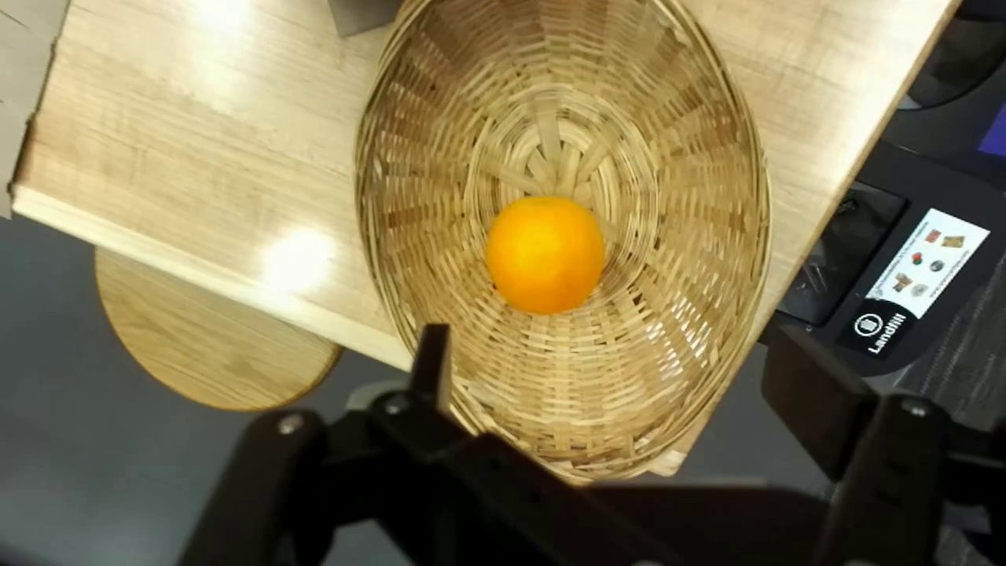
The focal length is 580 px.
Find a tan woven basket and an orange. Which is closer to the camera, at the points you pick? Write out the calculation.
Tan woven basket: pixel (567, 374), depth ≈ 29.7 cm
Orange: pixel (546, 256), depth ≈ 25.0 cm
Comparison: 25.0 < 29.7
Closer to the camera: orange
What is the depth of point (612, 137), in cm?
27.9
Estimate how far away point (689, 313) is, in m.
0.273
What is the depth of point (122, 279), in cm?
72.8
